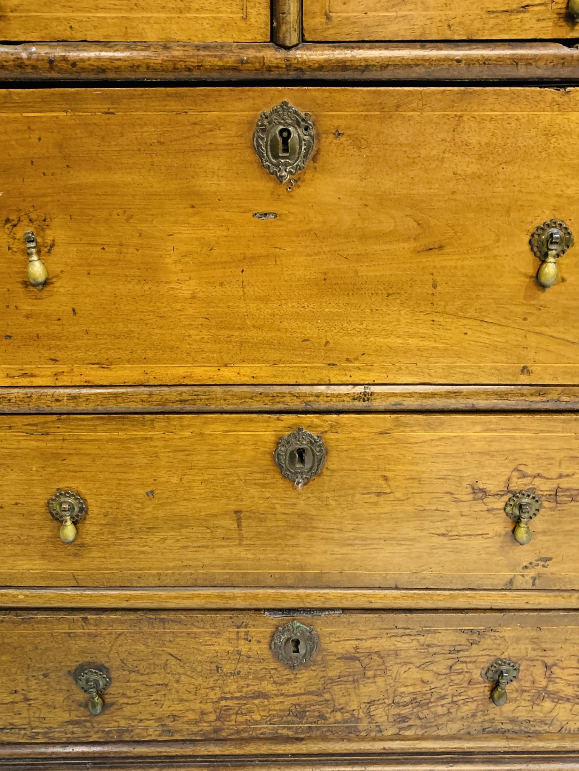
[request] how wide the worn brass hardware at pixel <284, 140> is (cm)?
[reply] It's about 4.9 centimeters across.
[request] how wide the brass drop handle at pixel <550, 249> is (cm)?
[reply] It's about 3.1 centimeters across.
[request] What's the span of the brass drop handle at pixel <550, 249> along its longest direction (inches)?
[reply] About 2.3 inches, I think.
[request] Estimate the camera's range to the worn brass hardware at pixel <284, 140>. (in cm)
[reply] Roughly 73.7 centimeters.
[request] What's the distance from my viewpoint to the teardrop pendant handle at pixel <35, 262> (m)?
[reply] About 0.758 meters from the camera.
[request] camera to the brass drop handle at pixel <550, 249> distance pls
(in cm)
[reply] I'd say 75.7 centimeters.
